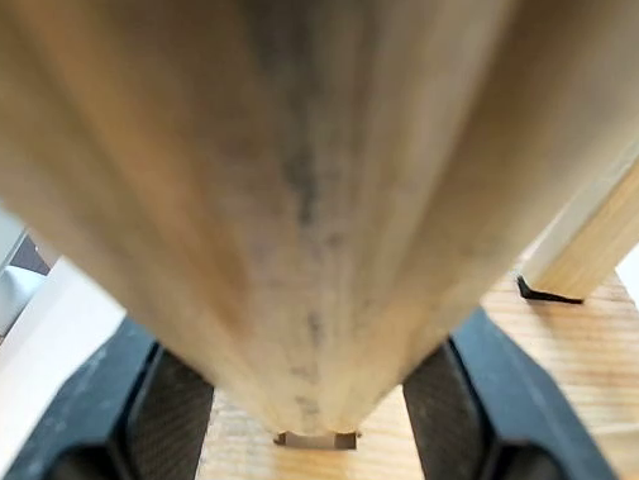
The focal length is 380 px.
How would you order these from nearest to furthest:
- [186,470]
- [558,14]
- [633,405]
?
[558,14]
[186,470]
[633,405]

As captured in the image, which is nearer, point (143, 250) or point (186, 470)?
point (143, 250)

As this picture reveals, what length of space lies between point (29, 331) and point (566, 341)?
1.004 ft

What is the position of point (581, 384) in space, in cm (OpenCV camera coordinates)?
(13.4, 7.4, 19.6)

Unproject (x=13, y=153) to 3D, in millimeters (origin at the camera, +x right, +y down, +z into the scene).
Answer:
(-31, -9, 40)

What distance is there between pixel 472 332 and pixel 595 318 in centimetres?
20.3

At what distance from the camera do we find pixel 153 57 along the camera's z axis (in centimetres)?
3.3

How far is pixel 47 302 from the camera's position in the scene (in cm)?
23.9

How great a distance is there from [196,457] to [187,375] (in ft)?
0.059

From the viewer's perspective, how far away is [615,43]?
0.111 ft

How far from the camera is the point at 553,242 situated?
20.4 centimetres

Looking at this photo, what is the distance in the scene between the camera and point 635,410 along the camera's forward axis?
18.9 cm

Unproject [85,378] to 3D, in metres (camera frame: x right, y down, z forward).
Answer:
(-0.037, 0.022, 0.061)

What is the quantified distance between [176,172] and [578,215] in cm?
20.4

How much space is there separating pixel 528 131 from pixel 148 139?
0.125ft

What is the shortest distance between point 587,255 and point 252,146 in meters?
0.216

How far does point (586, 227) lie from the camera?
18.5 cm

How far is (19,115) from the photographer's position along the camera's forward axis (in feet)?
0.121

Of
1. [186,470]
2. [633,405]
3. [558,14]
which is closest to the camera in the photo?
[558,14]

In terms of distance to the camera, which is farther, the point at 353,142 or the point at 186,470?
the point at 186,470

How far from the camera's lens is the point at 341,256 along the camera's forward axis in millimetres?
50

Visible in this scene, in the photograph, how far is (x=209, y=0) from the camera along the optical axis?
30 millimetres

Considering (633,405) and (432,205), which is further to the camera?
(633,405)
